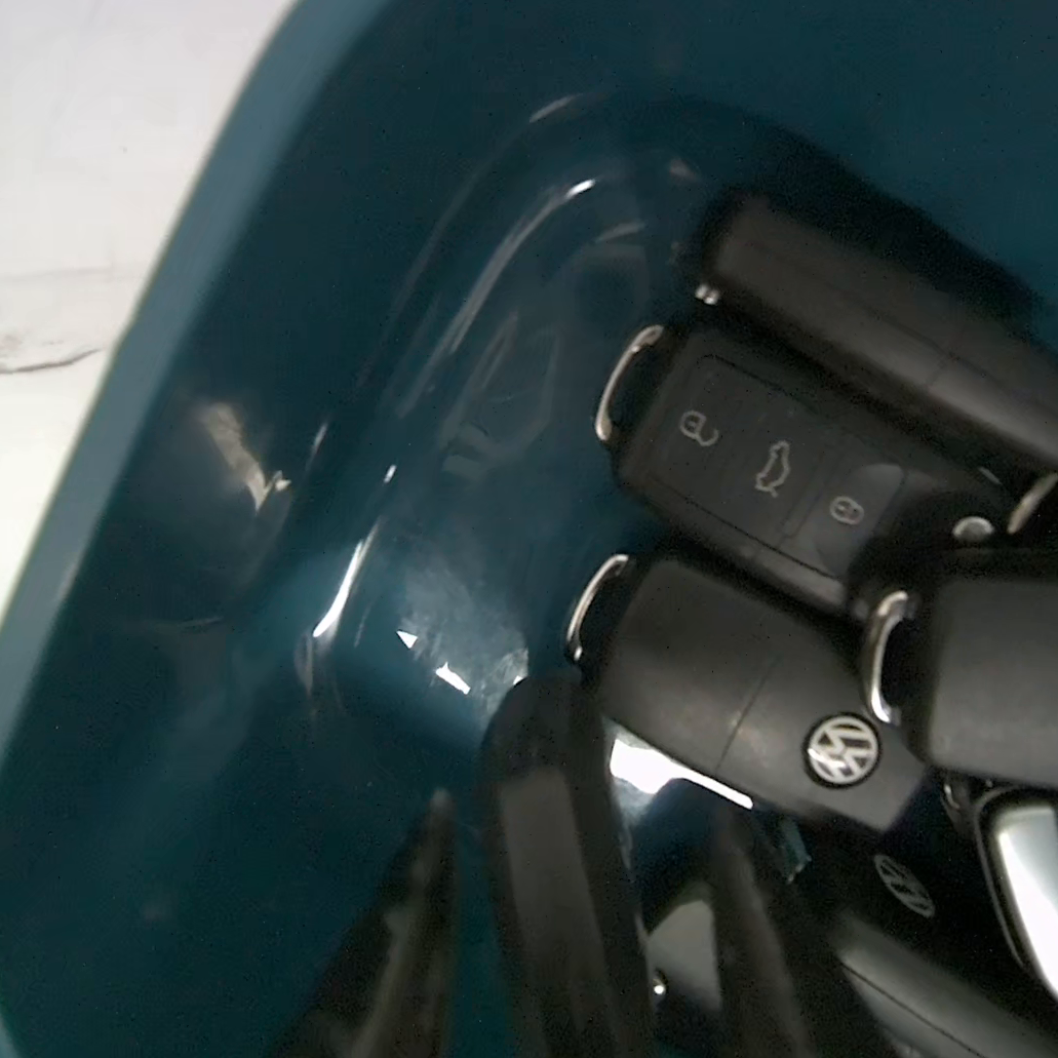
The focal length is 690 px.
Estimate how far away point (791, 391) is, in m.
0.101
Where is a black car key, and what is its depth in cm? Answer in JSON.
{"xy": [759, 460], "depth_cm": 10.3}
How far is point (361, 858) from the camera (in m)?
0.127
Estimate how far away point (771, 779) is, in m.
0.116
